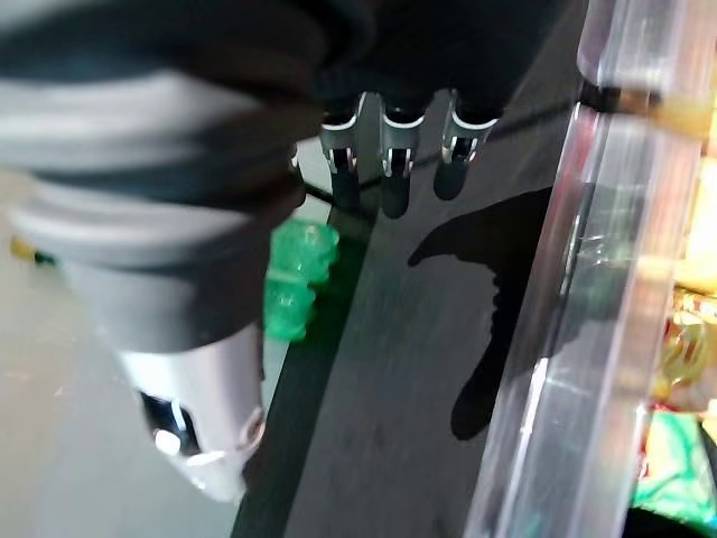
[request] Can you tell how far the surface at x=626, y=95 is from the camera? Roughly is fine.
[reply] ~11 cm.
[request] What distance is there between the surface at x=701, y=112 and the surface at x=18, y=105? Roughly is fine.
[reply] ~15 cm.
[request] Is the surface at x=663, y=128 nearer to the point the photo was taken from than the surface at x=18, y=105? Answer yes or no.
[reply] No.
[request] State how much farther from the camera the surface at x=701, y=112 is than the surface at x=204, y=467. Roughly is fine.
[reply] ~2 cm.
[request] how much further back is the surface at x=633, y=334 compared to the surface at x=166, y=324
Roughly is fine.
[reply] ~4 cm.
